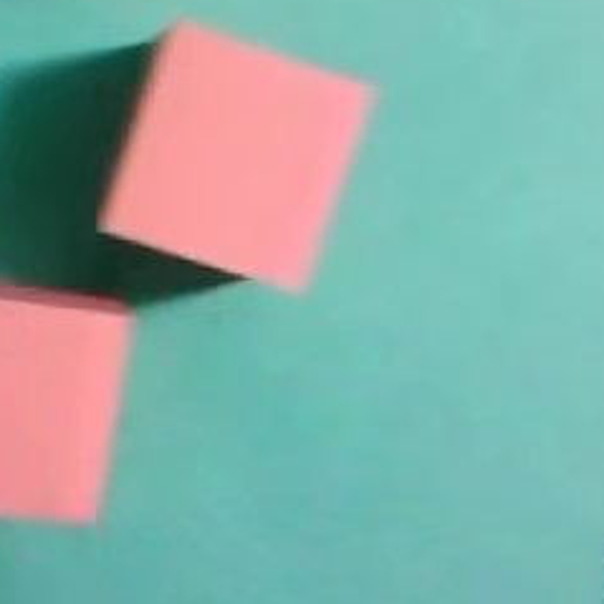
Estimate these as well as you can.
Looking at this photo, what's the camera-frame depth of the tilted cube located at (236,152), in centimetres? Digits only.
17

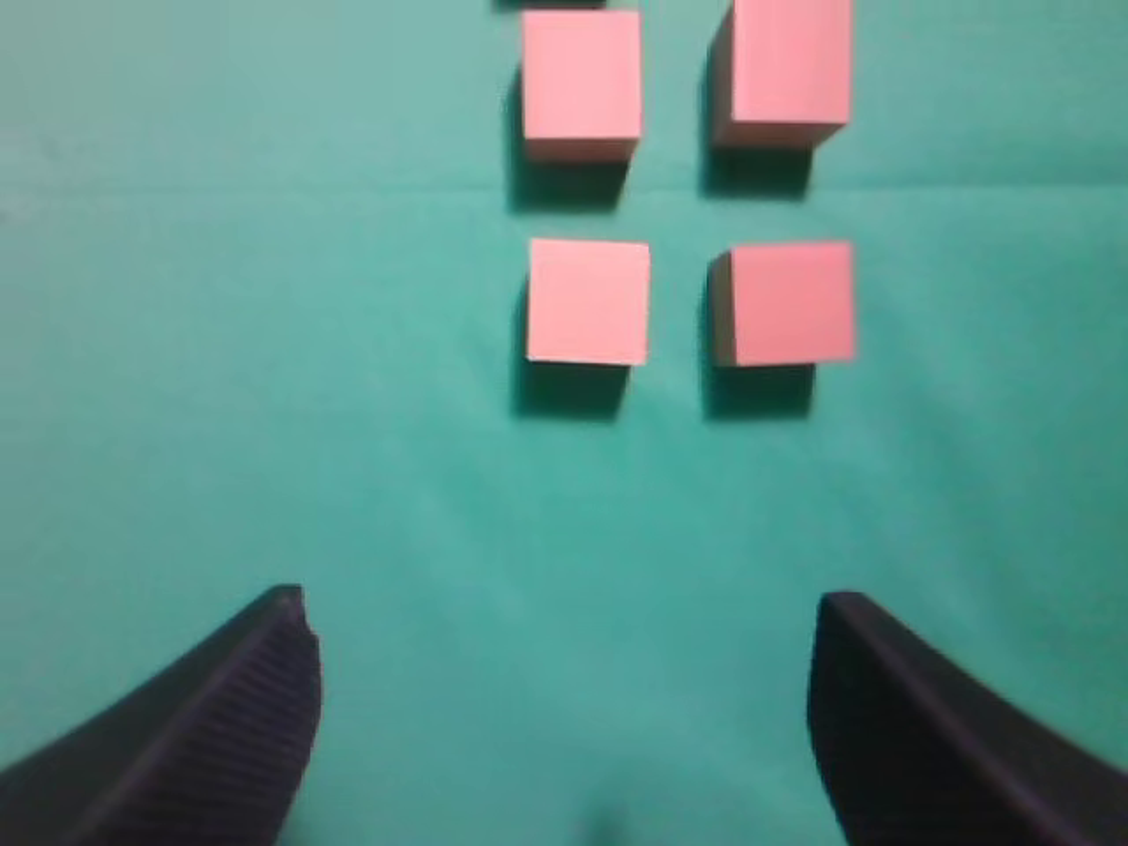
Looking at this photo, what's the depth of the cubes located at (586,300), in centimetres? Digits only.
22

